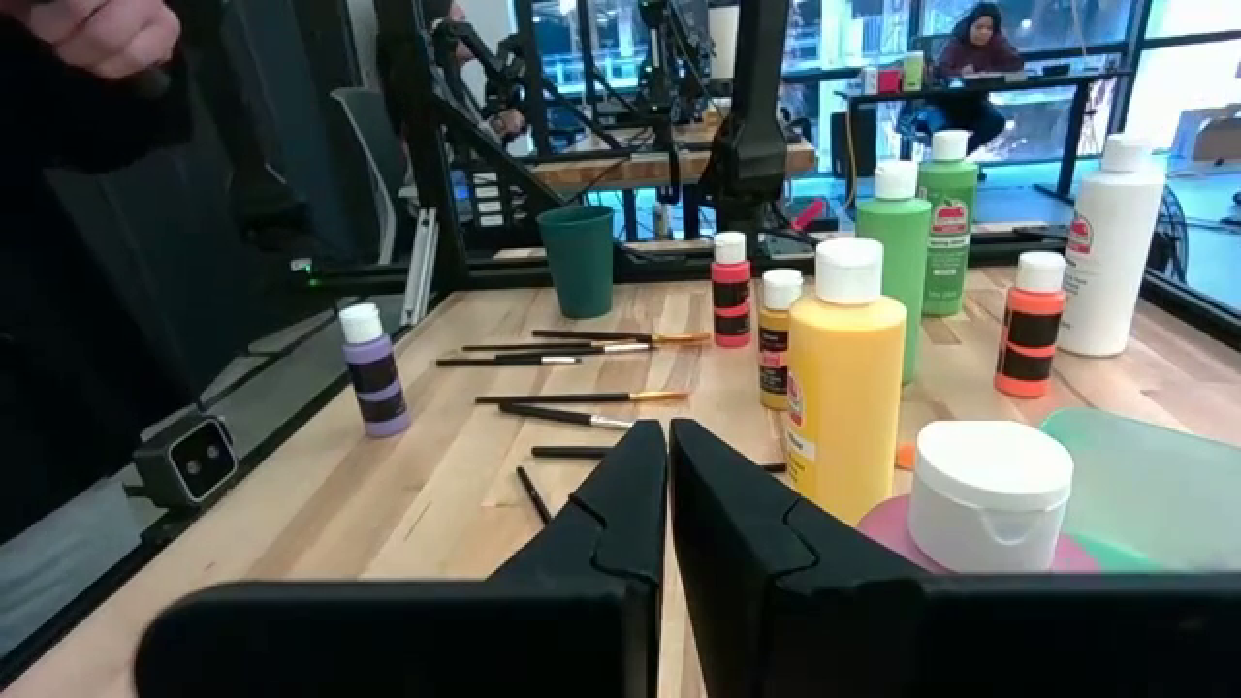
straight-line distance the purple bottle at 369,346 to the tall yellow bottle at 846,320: 338 mm
